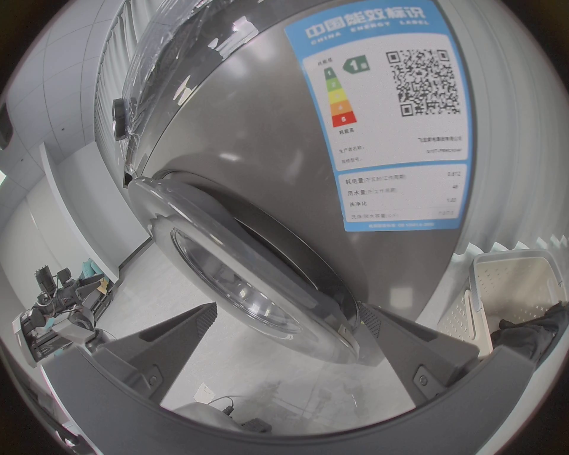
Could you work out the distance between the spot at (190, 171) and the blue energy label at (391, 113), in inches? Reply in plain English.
6.0 inches
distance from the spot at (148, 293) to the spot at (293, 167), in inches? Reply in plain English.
Around 77.5 inches.
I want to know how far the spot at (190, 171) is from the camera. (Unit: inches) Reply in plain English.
It's roughly 4.9 inches from the lens.
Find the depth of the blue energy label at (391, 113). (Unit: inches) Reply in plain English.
About 1.7 inches.
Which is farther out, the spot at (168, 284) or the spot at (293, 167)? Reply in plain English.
That's the spot at (168, 284).
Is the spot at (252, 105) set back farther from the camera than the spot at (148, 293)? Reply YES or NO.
NO.
